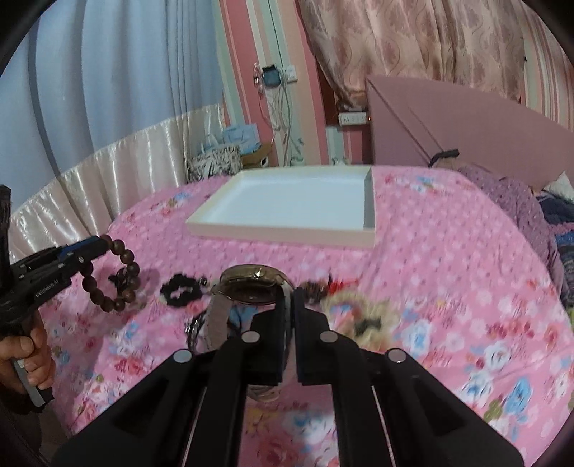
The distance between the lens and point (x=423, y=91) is 736 mm.
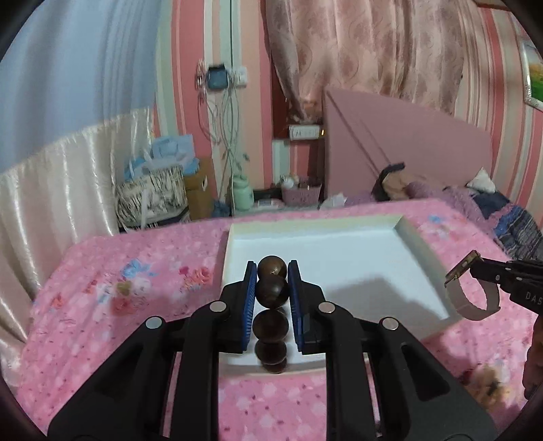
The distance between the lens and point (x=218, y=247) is 331 mm.
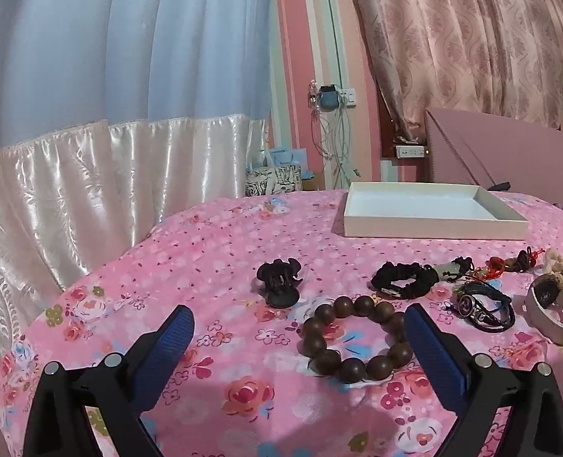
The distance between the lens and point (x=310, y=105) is 1131 mm.
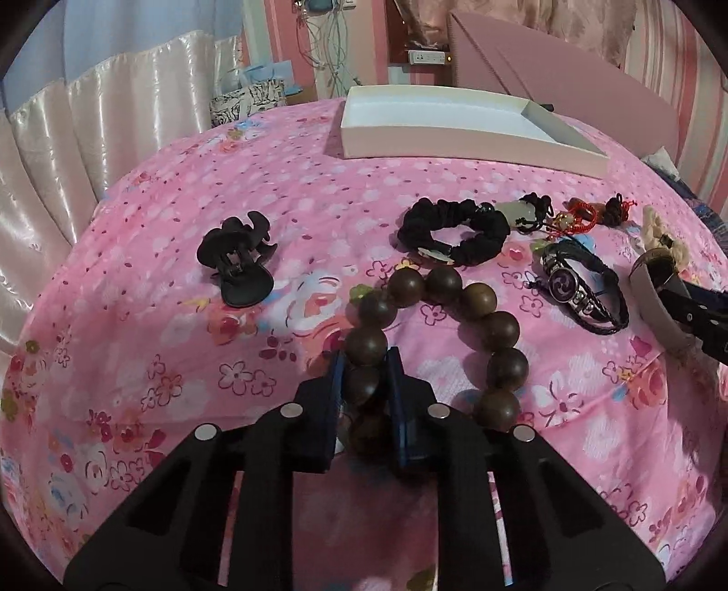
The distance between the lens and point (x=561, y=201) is 199 mm.
